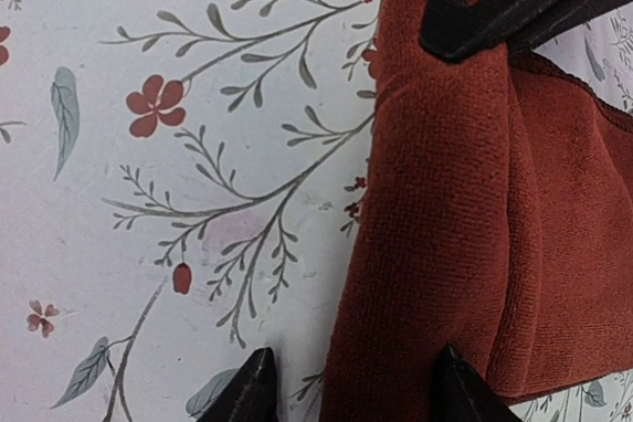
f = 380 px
Operator: left/right distance from the fingertips to the dark red towel at (517, 242)
Use a full sentence.
Robot: The sideways correction needed to align the end effector with the dark red towel at (517, 242) is 1.9 inches right.
Operator: wrist cam says up or down from the tool axis for the dark red towel at (517, 242)? Use a full sentence.
Robot: In this camera frame, the fingers aim at the dark red towel at (517, 242) once they move up.
Operator: How far ahead, along the approach direction, is the dark red towel at (517, 242) from the gripper fingers? Use a full sentence.
Robot: The axial distance from the jaws to the dark red towel at (517, 242) is 0.9 inches.
